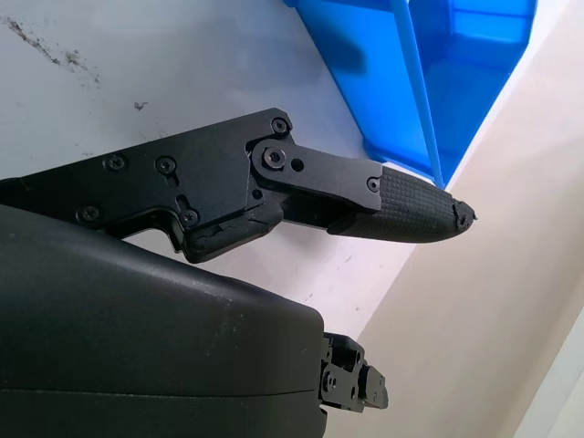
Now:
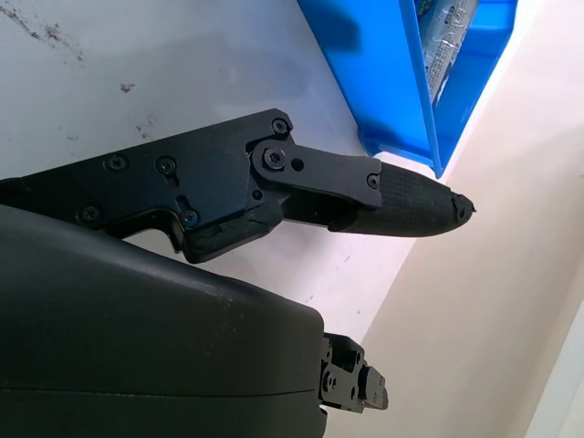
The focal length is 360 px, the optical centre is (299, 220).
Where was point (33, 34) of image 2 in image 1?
[54, 60]
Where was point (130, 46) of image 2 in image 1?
[145, 67]
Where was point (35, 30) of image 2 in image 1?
[56, 57]
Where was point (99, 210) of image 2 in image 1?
on the gripper
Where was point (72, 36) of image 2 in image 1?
[90, 60]
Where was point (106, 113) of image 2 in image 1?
[120, 130]
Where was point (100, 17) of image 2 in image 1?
[117, 41]
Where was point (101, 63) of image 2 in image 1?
[116, 84]
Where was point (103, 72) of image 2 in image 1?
[118, 92]
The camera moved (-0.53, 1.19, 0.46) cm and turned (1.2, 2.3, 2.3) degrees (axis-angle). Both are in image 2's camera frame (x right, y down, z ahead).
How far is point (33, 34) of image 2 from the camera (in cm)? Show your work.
Match in image 1: (54, 60)
Lens distortion: small
Corrected for the turn = (54, 60) rotated by (-1.2, -2.3, -2.3) degrees = (28, 75)
Disparity in y = 75 − 34 = 41 px
Pixels from centre = 75 − 220 = -145 px
Depth = (focal length × move down − pixels from centre × move ahead) / disparity = (360 × 1.19 − (-145) × 0.46) / 41 = (428.4 − (-66.7)) / 41 = 495.1 / 41 = 12.1 cm
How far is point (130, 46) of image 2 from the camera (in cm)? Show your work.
Match in image 1: (145, 67)
Lens distortion: small
Corrected for the turn = (145, 67) rotated by (-1.2, -2.3, -2.3) degrees = (123, 80)
Disparity in y = 80 − 46 = 34 px
Pixels from centre = 80 − 220 = -140 px
Depth = (focal length × move down − pixels from centre × move ahead) / disparity = (360 × 1.19 − (-140) × 0.46) / 34 = (428.4 − (-64.4)) / 34 = 492.8 / 34 = 14.5 cm
